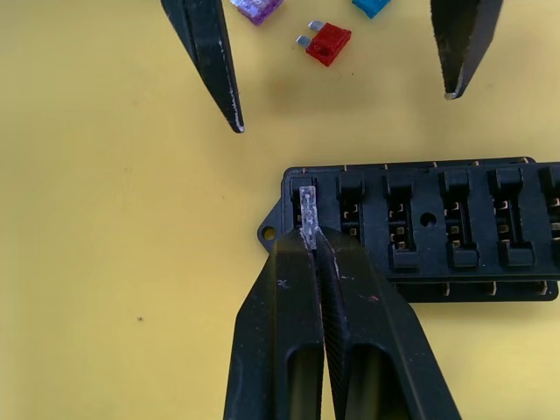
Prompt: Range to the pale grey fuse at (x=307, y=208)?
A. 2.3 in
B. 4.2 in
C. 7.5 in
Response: B.

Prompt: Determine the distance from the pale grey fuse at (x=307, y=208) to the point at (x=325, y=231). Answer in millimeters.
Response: 11 mm

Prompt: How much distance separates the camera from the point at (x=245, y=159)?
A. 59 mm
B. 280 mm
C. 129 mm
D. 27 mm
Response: C.

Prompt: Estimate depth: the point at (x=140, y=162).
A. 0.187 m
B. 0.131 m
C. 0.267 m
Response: B.

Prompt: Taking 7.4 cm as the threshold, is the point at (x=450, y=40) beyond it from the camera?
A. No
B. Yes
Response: B.

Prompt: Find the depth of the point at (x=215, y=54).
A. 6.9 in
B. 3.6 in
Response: B.

